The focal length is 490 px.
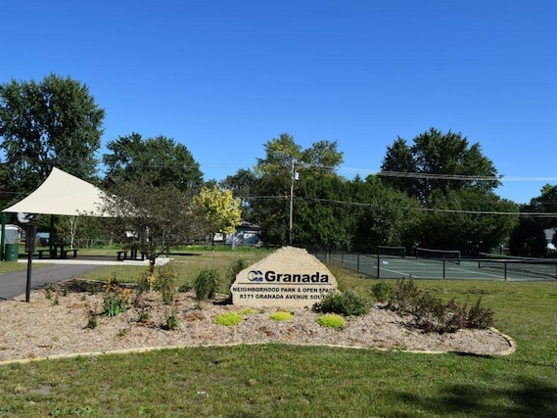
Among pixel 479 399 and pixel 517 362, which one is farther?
pixel 517 362

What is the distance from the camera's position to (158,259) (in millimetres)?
26132

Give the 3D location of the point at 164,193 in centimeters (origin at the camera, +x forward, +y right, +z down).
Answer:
(1263, -288, -40)

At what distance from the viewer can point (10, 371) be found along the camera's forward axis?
20.0 ft

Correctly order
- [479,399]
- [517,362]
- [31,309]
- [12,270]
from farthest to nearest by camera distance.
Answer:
[12,270] > [31,309] > [517,362] > [479,399]

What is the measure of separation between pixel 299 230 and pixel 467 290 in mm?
37704

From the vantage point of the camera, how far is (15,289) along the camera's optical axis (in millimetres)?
13857

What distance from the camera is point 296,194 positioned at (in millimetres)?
59901

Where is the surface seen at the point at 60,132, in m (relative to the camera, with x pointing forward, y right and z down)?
(56.21, -24.49, -8.57)

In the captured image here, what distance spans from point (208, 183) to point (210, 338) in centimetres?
7095

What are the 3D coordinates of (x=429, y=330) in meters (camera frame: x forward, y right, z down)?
(8.73, 2.68, 2.16)

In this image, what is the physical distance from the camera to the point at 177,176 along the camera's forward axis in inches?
2782

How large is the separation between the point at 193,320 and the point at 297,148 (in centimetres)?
6741

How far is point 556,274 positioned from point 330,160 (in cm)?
4926

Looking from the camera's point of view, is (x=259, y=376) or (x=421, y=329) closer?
(x=259, y=376)

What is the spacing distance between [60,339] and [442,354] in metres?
5.89

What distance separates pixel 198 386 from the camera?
5.62 meters

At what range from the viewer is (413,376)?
6.09 meters

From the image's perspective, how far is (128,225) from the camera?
12.5m

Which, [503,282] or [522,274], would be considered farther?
[522,274]

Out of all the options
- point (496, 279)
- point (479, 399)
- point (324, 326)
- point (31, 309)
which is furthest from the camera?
point (496, 279)

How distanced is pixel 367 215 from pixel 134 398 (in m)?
55.0

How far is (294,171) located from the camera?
49.7 meters
